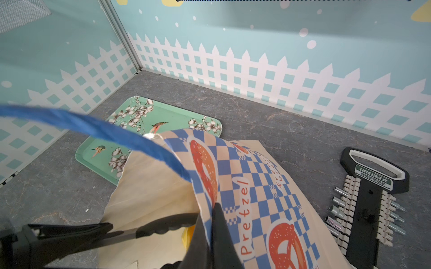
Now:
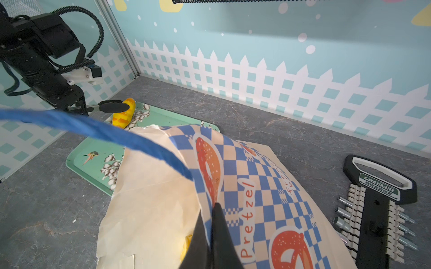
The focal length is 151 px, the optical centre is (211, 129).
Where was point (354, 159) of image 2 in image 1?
[351, 151]
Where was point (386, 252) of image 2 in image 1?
[377, 237]
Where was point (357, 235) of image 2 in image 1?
[351, 221]
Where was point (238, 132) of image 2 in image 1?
[240, 126]
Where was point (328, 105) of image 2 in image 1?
[328, 99]
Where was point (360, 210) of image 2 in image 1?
[354, 199]
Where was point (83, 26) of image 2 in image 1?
[85, 21]
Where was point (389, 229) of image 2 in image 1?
[380, 216]
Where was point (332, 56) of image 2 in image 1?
[332, 51]
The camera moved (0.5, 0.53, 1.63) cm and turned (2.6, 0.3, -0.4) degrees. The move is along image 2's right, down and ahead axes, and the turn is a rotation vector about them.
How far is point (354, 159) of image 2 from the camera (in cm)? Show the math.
Match in image 1: (351, 151)
Lens distortion: small
With the camera's turn undone = (351, 151) rotated by (-2.6, -0.3, 0.4) degrees = (350, 159)
Disparity in x = 350 − 354 = -4 px, too small to triangulate
Depth by eye ≈ 39.0 cm
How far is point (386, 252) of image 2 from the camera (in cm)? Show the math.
Match in image 1: (377, 237)
Lens distortion: small, but non-square pixels can throw off triangulation
Depth by eye ≈ 27.9 cm
